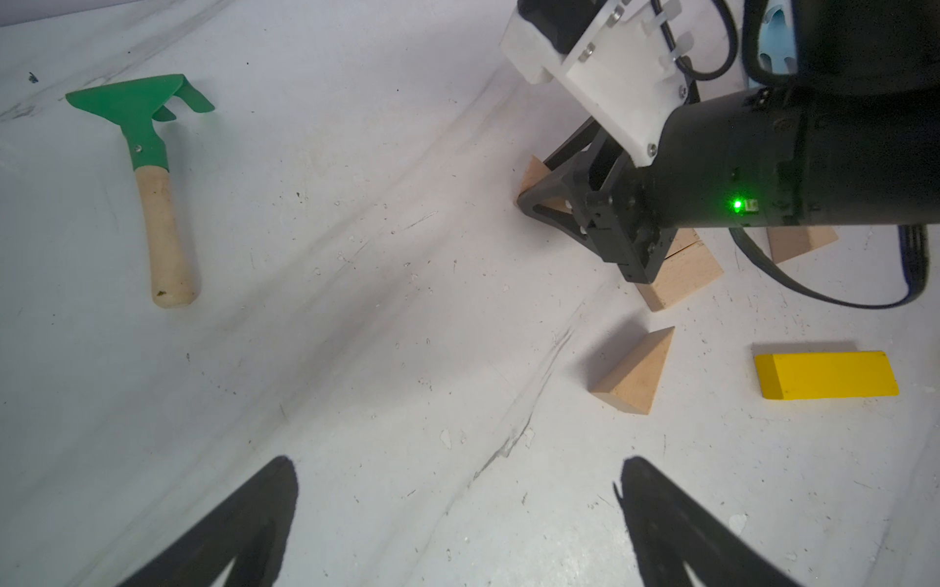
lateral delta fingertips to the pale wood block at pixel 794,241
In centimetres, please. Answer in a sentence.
For the fingers to line up with the pale wood block at pixel 794,241, the hand should shift 26 centimetres right.
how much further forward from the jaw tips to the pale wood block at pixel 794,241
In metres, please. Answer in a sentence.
Along where the gripper points, the separation between its tips and the pale wood block at pixel 794,241 is 0.18 metres.
